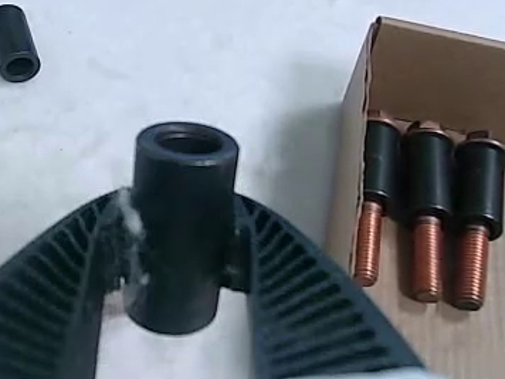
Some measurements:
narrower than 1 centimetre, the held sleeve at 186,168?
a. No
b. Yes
a
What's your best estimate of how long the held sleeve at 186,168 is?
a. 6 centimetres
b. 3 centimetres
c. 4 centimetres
c
